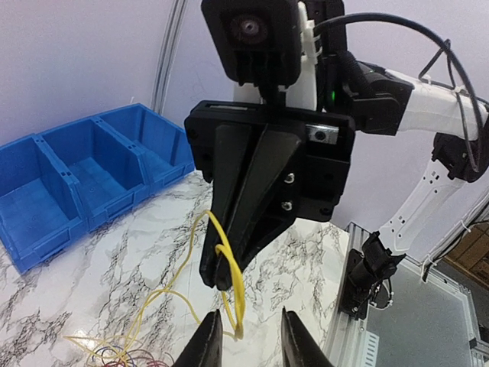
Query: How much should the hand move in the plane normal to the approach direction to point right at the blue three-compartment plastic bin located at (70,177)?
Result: 302mm left / 47mm down
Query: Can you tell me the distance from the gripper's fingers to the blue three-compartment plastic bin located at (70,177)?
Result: Around 411mm
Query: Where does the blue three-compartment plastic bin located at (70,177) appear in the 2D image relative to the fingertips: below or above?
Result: Above
